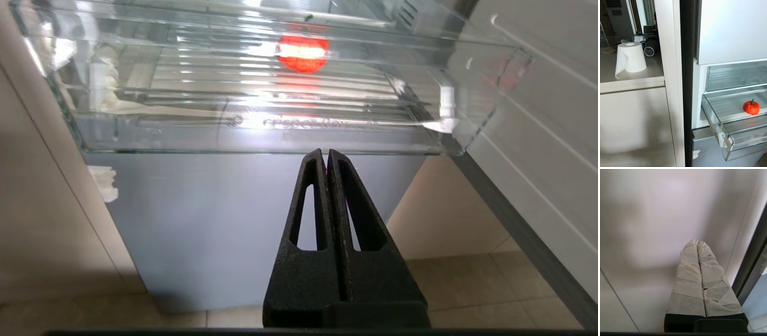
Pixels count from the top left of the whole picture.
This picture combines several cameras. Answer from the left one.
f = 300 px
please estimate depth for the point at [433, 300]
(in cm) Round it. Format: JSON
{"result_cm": 110}

